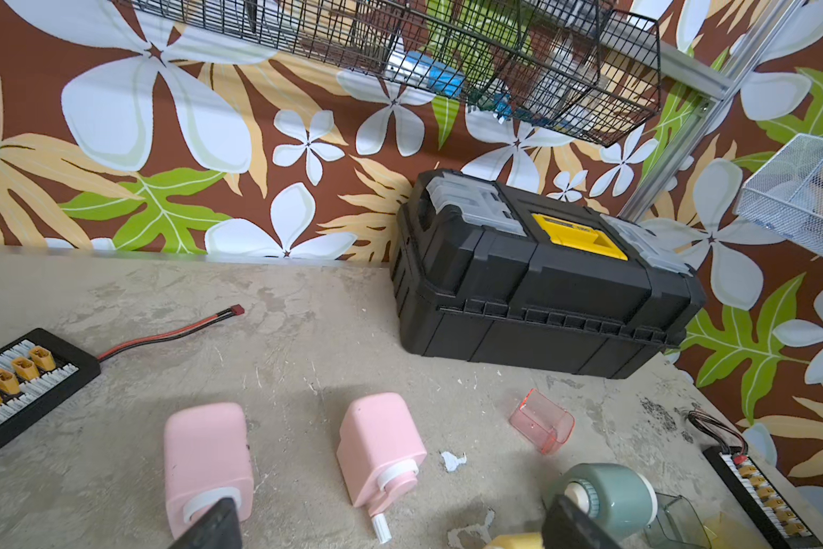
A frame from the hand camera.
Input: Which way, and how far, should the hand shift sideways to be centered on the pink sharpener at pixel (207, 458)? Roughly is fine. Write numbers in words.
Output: left one hundred thirty millimetres
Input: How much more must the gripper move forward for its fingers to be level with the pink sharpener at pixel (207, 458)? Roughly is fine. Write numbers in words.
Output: one hundred fifteen millimetres
